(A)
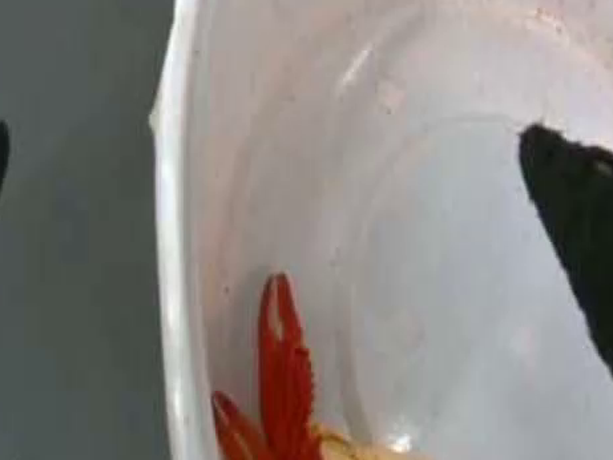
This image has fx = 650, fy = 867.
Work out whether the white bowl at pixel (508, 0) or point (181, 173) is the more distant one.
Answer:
The white bowl at pixel (508, 0)
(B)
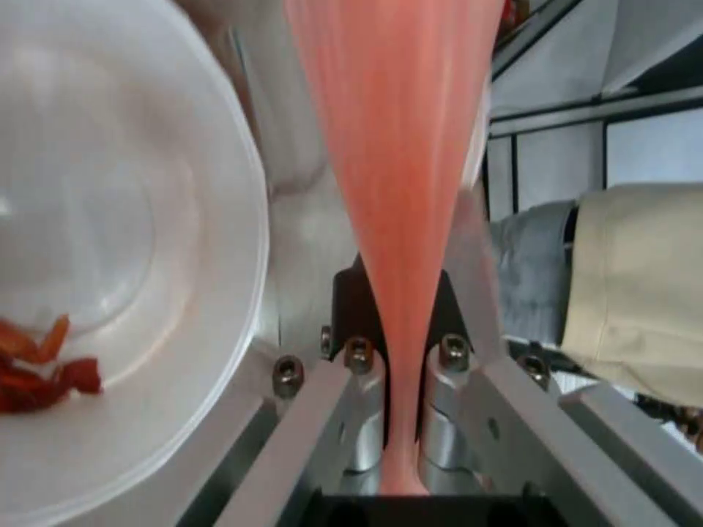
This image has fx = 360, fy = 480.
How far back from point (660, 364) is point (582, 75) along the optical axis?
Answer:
1414mm
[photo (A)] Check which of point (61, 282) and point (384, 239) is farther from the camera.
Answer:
Point (384, 239)
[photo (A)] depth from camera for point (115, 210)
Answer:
188mm
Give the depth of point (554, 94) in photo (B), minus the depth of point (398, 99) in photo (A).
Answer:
1909mm
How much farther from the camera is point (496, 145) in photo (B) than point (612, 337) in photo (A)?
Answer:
2199mm
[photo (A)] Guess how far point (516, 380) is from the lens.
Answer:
210mm
